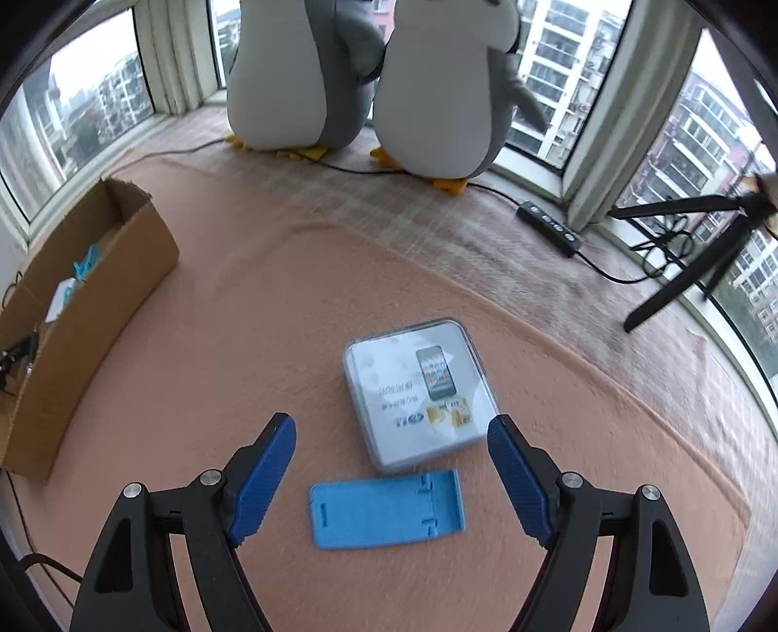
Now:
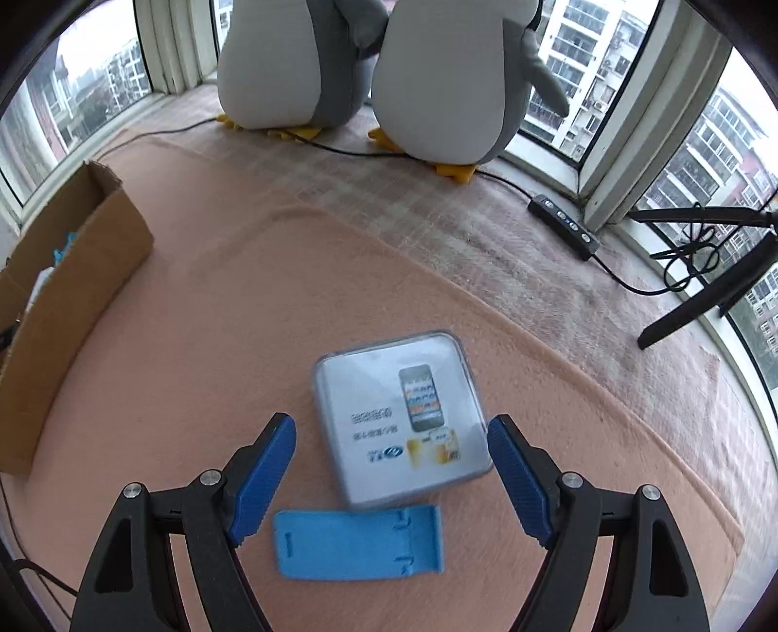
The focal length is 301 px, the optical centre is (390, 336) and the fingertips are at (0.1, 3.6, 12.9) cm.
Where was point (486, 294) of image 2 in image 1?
[483, 290]
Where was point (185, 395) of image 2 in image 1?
[221, 388]
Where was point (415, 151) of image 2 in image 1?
[413, 168]
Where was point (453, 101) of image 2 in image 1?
[445, 122]
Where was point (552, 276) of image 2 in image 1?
[540, 273]
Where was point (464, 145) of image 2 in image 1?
[456, 160]
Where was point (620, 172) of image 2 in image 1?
[599, 173]
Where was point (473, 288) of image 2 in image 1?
[472, 285]
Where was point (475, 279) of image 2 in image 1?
[473, 277]
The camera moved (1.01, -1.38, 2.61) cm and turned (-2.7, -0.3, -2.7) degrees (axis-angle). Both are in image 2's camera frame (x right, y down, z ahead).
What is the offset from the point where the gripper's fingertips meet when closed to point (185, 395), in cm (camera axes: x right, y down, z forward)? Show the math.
Same point in image 1: (221, 388)
Lens distortion: too large to triangulate
Depth ≈ 13.7 cm
Right of the camera ≈ -11.4 cm
Down from the camera ≈ 3.2 cm
From the fingertips = (right, down, depth) − fingertips = (-11.4, 3.2, 13.7) − (0.1, 3.6, 12.9) = (-11.5, -0.4, 0.8) cm
Between the fingers? no
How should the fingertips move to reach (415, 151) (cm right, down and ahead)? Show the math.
Same point in image 1: (413, 168)
Lens distortion: too large to triangulate
Depth ≈ 21.4 cm
Right of the camera ≈ 2.1 cm
Down from the camera ≈ -15.3 cm
From the fingertips = (right, down, depth) − fingertips = (2.1, -15.3, 21.4) − (0.1, 3.6, 12.9) = (2.0, -18.9, 8.5) cm
Between the fingers? no
